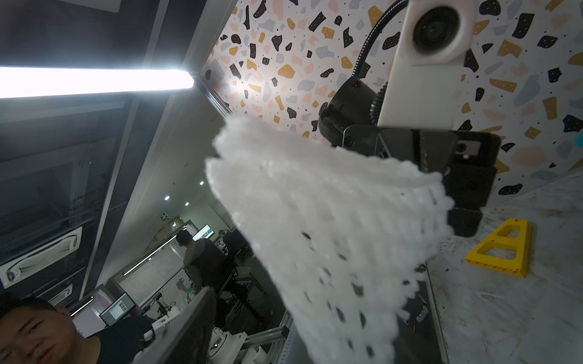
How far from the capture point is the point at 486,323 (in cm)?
35.5

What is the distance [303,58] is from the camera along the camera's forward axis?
26.18 inches

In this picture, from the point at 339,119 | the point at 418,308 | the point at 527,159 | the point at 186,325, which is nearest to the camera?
the point at 186,325

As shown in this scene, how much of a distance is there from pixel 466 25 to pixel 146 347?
0.935 m

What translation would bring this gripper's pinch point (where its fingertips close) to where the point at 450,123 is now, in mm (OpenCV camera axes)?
(110, -86, 43)

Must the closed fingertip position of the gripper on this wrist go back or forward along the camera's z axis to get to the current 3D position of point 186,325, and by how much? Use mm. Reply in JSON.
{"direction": "back", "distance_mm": 25}

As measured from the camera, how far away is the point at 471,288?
0.413 m

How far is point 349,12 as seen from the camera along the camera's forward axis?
1.887ft

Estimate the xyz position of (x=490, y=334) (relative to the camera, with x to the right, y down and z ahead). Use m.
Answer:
(0.339, 0.239, 0.340)

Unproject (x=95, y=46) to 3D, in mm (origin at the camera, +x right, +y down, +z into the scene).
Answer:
(-1544, -1009, 1643)

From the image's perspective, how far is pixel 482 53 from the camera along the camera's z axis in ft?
1.616

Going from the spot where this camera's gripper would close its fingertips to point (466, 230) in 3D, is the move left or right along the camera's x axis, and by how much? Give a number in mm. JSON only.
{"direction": "right", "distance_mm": 123}

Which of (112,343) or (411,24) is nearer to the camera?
(411,24)

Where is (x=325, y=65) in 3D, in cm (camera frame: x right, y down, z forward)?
(12.1, -34.1, 64.5)

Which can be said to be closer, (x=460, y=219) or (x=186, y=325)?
(x=186, y=325)

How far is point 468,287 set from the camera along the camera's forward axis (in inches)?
16.45

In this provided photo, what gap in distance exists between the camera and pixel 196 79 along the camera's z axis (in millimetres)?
790

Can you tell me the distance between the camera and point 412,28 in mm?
115

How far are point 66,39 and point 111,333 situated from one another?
1.955 m

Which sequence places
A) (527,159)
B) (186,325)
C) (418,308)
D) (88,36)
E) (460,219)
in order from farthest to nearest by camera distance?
(88,36)
(527,159)
(418,308)
(460,219)
(186,325)

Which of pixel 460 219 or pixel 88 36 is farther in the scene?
pixel 88 36

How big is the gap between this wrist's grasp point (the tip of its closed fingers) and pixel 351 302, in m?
0.052

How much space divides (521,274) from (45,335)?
1073 mm

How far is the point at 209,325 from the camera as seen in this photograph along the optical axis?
0.290 feet

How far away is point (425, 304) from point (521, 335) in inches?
5.89

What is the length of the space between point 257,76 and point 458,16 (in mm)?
721

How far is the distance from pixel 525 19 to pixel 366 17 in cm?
33.9
